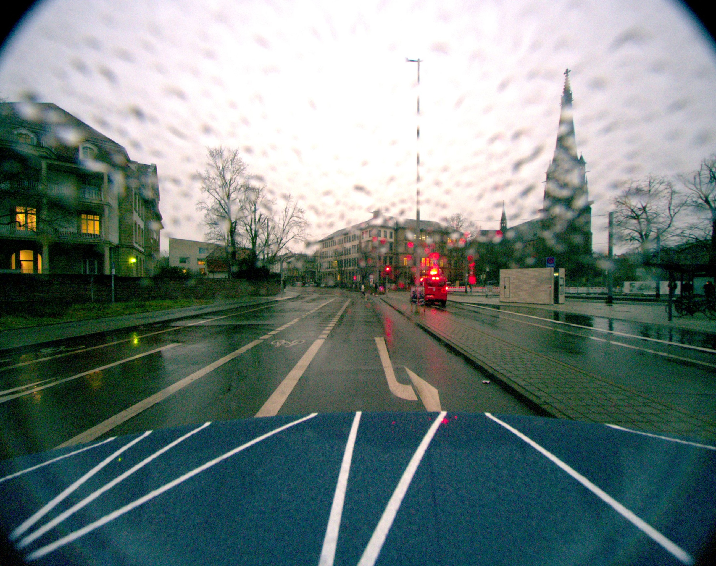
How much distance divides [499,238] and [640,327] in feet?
214

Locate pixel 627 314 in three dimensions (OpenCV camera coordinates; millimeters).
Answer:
(14922, 1588, 14013)

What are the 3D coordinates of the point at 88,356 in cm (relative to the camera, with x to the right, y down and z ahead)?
(-699, 182, 649)

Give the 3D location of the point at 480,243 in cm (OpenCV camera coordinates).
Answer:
(3234, -1125, 6728)

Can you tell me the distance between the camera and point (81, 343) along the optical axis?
8.04m

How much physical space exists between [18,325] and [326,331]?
1196cm

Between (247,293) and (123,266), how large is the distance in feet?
49.5

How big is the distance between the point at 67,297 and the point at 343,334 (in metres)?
25.1

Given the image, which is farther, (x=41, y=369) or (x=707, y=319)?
(x=707, y=319)

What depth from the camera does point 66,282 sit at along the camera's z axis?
1971 centimetres

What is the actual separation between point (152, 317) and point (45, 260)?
28108mm

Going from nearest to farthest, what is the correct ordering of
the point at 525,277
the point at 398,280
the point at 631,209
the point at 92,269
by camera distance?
1. the point at 525,277
2. the point at 92,269
3. the point at 631,209
4. the point at 398,280

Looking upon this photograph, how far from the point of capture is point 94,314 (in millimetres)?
12656

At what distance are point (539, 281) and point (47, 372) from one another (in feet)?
80.2

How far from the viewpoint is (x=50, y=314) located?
442 inches

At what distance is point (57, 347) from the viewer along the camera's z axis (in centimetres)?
742

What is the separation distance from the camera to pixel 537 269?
19.1 m

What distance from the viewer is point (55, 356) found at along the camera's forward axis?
658 centimetres

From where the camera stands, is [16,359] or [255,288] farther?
[255,288]

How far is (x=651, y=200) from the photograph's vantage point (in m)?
44.2

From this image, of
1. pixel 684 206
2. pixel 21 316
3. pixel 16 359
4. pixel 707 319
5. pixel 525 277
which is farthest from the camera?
pixel 684 206

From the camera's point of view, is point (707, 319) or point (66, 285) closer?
point (707, 319)

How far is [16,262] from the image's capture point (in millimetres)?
27162
